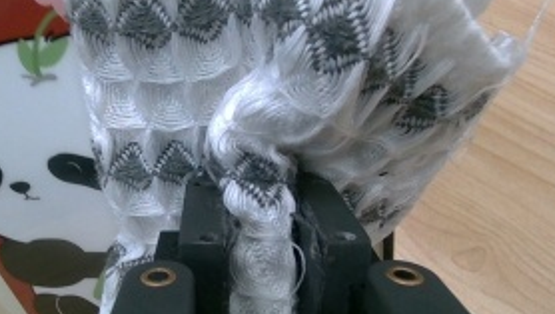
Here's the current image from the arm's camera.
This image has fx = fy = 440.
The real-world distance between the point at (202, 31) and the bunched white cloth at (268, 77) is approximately 15 millimetres.
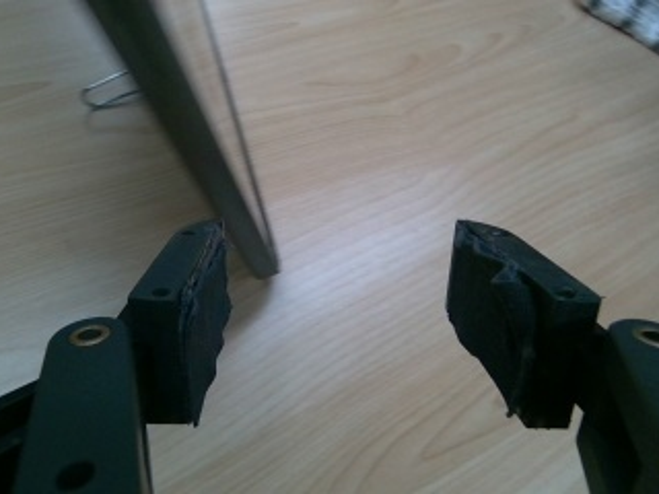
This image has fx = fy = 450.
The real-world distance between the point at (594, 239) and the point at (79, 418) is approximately 322 millimetres.
